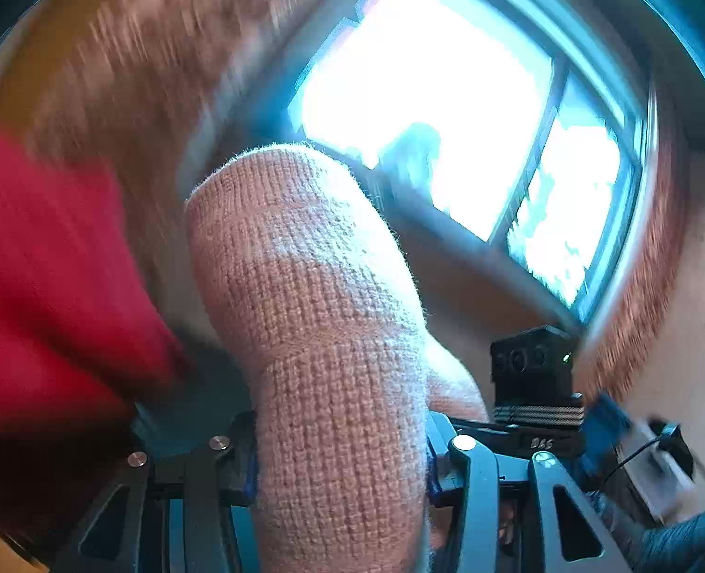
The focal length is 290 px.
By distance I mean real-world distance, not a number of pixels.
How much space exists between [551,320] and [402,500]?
107.8 cm

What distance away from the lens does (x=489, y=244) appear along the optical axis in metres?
0.797

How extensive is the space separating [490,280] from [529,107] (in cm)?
65.2

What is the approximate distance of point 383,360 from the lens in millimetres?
73

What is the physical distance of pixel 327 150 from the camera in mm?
634

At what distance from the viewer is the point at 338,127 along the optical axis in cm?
64.3

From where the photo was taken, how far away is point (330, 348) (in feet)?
0.232

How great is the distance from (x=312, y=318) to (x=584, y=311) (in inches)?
51.02

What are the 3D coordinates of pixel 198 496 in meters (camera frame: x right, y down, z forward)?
(-0.038, 0.052, 0.050)

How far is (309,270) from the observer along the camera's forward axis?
0.077m

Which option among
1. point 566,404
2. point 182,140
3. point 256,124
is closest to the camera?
point 566,404

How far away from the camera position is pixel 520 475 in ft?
0.203

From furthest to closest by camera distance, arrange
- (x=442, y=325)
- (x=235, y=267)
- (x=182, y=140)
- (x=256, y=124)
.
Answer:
(x=442, y=325)
(x=256, y=124)
(x=182, y=140)
(x=235, y=267)

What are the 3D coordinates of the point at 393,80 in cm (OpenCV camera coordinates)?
(11.7, -56.3, 63.2)

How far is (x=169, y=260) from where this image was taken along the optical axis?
0.549 meters

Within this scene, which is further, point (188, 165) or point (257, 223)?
point (188, 165)

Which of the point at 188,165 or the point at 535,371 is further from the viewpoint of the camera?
the point at 188,165

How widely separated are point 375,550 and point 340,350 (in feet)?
0.189

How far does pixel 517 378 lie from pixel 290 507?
0.208 m

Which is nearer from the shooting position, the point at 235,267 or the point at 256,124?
the point at 235,267

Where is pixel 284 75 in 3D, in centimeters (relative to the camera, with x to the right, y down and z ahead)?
(-14.3, -46.5, 49.6)

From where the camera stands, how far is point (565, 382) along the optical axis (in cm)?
16.5
